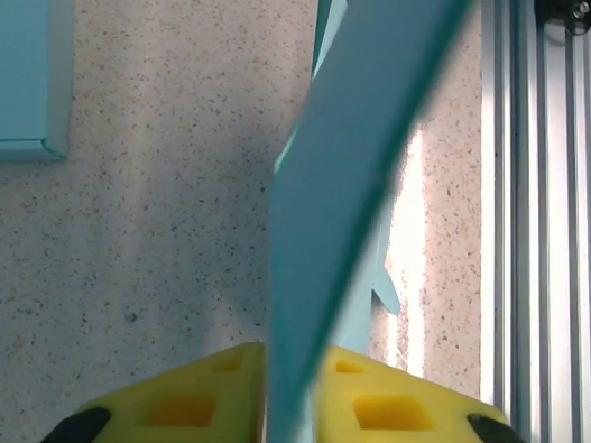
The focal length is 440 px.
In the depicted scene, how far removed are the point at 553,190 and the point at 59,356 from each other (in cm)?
42.5

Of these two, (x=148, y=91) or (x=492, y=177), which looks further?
(x=492, y=177)

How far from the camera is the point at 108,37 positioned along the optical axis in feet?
1.08

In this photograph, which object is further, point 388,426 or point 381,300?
point 381,300

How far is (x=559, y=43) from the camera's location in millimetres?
402

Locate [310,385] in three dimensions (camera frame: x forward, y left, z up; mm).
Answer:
(83, -3, -31)

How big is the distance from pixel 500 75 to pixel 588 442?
0.32m

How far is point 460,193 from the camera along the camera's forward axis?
0.37 m

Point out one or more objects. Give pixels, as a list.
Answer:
- paper sheet (356, 150)

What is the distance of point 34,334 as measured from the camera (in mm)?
308

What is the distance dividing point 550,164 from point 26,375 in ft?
1.50

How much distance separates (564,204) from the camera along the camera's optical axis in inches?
15.39

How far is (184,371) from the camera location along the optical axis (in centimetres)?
7.6

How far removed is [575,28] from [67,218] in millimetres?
471

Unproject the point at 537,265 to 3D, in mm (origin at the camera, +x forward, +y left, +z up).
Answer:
(382, -209, -37)

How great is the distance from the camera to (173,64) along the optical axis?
338 mm

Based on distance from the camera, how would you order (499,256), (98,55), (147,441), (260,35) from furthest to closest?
(499,256) → (260,35) → (98,55) → (147,441)

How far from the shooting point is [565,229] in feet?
1.28
